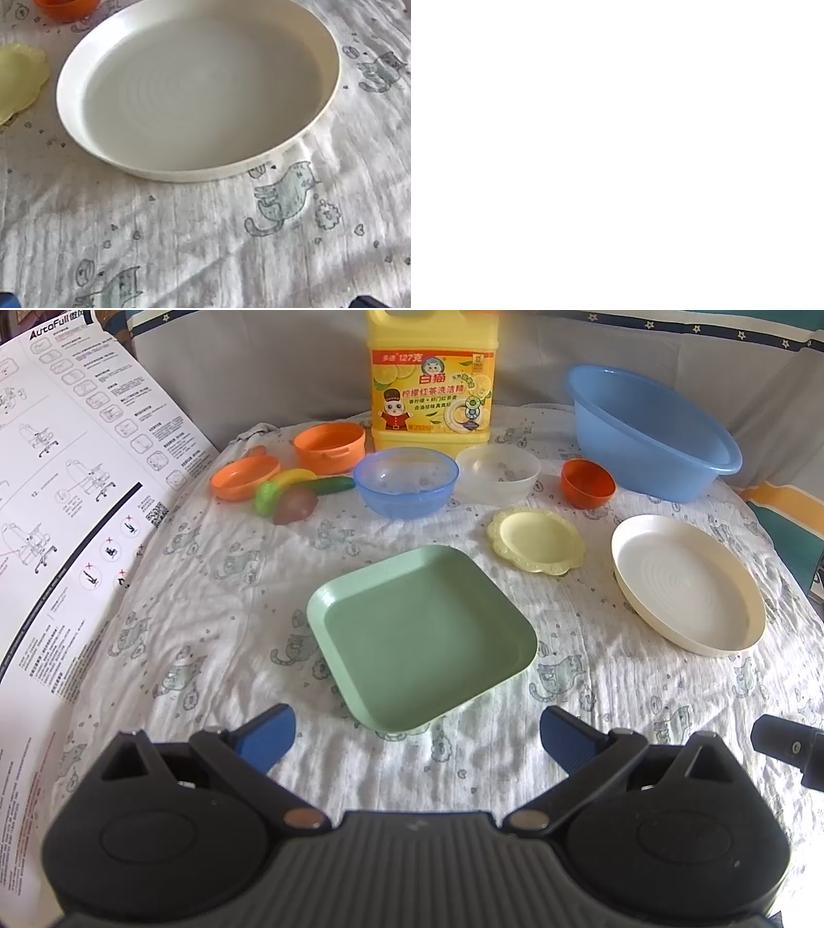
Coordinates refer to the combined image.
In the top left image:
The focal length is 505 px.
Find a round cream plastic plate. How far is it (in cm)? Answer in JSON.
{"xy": [198, 83], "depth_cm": 33.5}
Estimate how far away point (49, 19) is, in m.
0.411
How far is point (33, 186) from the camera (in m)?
0.306
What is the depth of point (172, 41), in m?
0.369
